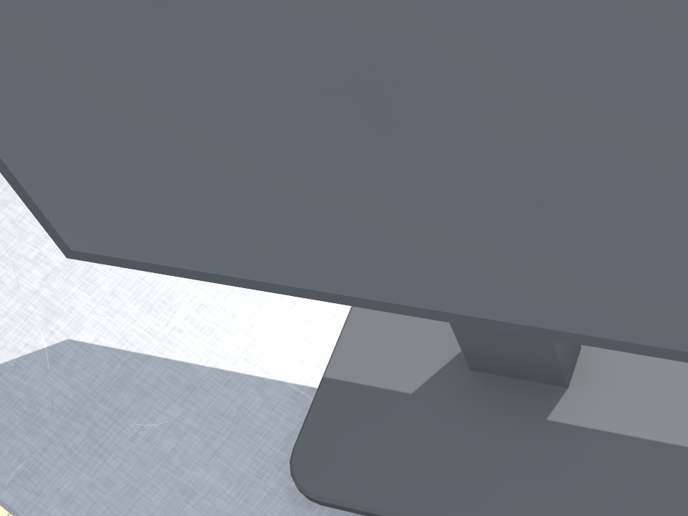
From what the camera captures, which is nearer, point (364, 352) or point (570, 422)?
point (570, 422)

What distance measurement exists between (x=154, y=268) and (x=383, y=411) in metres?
0.147

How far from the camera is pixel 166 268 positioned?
31.49 inches

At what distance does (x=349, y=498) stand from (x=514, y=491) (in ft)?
0.286

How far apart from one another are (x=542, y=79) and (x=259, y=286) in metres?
0.273

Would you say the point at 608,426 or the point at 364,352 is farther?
the point at 364,352

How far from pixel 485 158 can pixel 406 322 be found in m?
0.237

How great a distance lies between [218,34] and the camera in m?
0.595

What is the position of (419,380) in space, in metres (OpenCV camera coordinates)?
(0.041, 0.066, 0.801)

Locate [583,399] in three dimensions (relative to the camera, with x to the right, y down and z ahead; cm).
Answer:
(12.4, 7.3, 76.5)

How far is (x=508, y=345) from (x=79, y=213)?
23.4 centimetres

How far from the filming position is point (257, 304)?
0.875m

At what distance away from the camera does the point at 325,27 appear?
56.5 centimetres

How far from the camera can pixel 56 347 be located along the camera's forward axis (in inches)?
35.50

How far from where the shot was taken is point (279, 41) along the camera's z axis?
0.584m

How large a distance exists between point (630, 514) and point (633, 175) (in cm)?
21.7

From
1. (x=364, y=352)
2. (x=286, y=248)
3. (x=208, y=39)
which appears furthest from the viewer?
(x=364, y=352)

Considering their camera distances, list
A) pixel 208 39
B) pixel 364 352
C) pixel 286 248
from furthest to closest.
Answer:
pixel 364 352 > pixel 286 248 > pixel 208 39

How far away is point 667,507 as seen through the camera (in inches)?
28.30

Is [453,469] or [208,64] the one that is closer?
[208,64]

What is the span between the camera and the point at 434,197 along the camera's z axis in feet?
2.102

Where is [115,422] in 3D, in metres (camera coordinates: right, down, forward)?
(-0.132, 0.095, 0.857)

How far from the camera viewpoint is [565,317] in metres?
0.689
